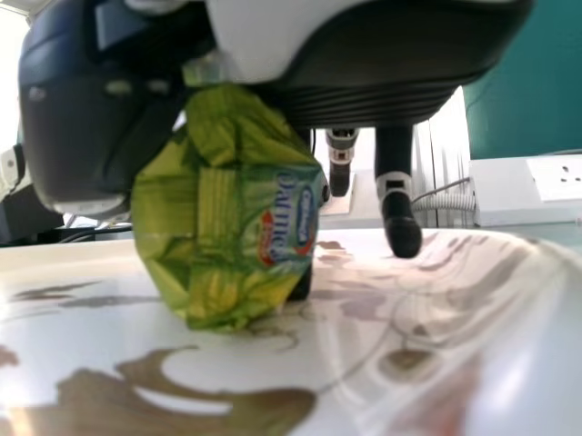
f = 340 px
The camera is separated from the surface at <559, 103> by 0.45 m.
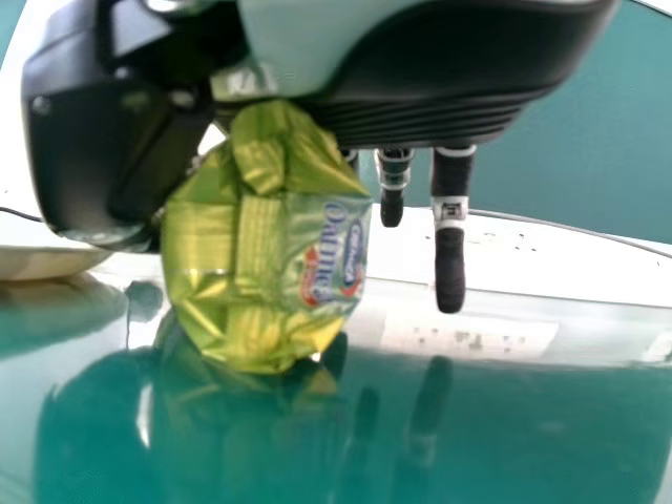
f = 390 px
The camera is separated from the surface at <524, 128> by 0.56 m.
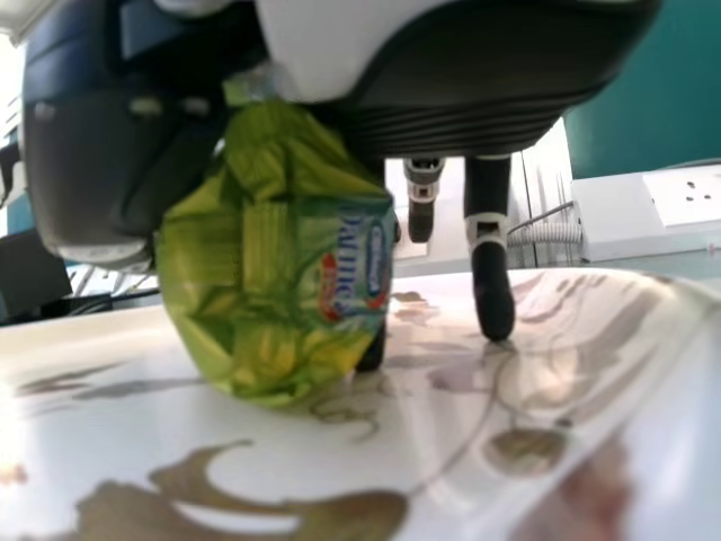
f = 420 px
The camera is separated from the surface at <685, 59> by 0.43 m.
